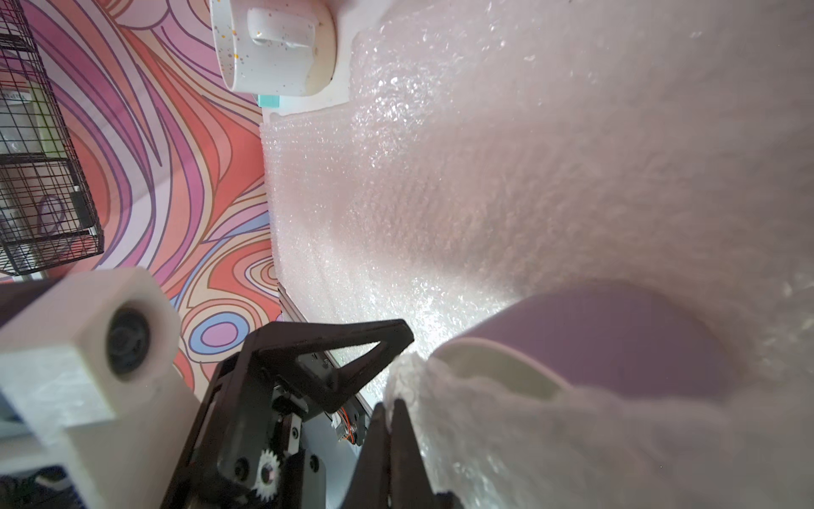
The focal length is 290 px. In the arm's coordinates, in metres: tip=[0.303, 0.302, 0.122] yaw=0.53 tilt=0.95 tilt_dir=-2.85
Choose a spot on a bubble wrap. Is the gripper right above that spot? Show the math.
Bubble wrap: at (485, 177)
Going straight down, the gripper lands at: (418, 404)
Gap right in the picture ≈ -0.049 m, after correcting for the viewing angle (in raw pixels, the point is right of the landing spot)
Gap up in the picture ≈ 0.070 m
Picture right, in the arm's axes = (cos(yaw), sin(yaw)) = (cos(0.53), sin(0.53)) = (0.863, 0.506)
Picture up, in the arm's axes = (-sin(yaw), cos(yaw)) = (-0.506, 0.863)
Move = gap right * picture right + gap up * picture up = -0.049 * (0.863, 0.506) + 0.070 * (-0.506, 0.863) = (-0.078, 0.036) m
New position = tip + move = (0.303, 0.302) + (-0.078, 0.036) = (0.225, 0.338) m
Distance to move = sqrt((-0.078)^2 + 0.036^2) = 0.086 m
Lined up (within 0.02 m)? 0.086 >= 0.02, so no
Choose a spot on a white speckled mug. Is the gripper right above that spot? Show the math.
White speckled mug: at (273, 48)
Going straight down, the gripper lands at: (418, 404)
Gap right in the picture ≈ -0.210 m
Gap up in the picture ≈ 0.162 m
Picture right, in the arm's axes = (cos(yaw), sin(yaw)) = (cos(0.53), sin(0.53)) = (0.863, 0.506)
Picture up, in the arm's axes = (-sin(yaw), cos(yaw)) = (-0.506, 0.863)
Move = gap right * picture right + gap up * picture up = -0.210 * (0.863, 0.506) + 0.162 * (-0.506, 0.863) = (-0.263, 0.034) m
New position = tip + move = (0.303, 0.302) + (-0.263, 0.034) = (0.040, 0.336) m
Distance to move = sqrt((-0.263)^2 + 0.034^2) = 0.265 m
Lined up (within 0.02 m)? 0.265 >= 0.02, so no
